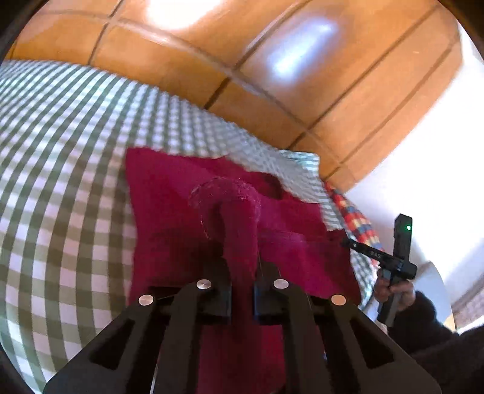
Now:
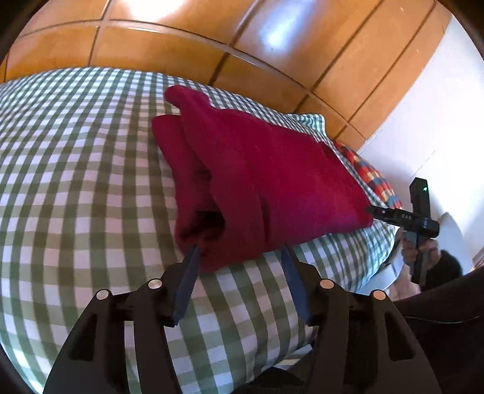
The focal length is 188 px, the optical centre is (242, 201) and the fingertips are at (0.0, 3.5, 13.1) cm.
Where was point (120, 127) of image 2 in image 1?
[93, 152]
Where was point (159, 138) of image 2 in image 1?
[129, 175]
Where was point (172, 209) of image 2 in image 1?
[128, 266]
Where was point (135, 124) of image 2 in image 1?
[109, 150]
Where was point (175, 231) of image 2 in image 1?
[129, 293]
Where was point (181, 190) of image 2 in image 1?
[140, 246]
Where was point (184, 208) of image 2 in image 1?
[140, 269]
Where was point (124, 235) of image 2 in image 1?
[77, 290]
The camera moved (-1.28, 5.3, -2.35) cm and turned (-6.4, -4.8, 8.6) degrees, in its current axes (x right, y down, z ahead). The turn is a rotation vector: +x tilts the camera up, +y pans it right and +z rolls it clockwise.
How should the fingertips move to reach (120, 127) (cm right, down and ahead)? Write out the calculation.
Match in image 1: (93, 152)
Lens distortion: too large to triangulate
Depth by eye ≈ 22.4 cm
Right of the camera ≈ -18.6 cm
Down from the camera ≈ -11.3 cm
From the fingertips = (right, down, depth) − fingertips = (-18.6, -11.3, 22.4) − (0.0, 3.5, 13.1) = (-18.6, -14.8, 9.3) cm
Would closing now pinch that exact spot? no
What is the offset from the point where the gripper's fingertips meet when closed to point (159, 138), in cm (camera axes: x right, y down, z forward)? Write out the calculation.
Match in image 1: (129, 175)
Lens distortion: too large to triangulate
Depth by eye ≈ 22.5 cm
Right of the camera ≈ -11.2 cm
Down from the camera ≈ -8.5 cm
From the fingertips = (right, down, depth) − fingertips = (-11.2, -8.5, 22.5) − (0.0, 3.5, 13.1) = (-11.2, -12.0, 9.4) cm
Would closing now pinch that exact spot? no
